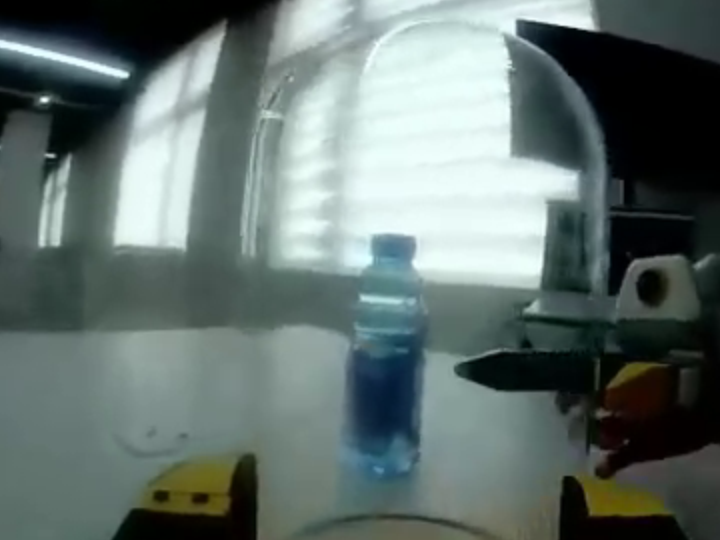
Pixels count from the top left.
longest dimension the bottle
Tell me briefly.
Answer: It's about 21.2 cm long.
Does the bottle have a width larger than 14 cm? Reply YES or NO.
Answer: NO
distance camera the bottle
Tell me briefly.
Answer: 33.6 cm from the camera.
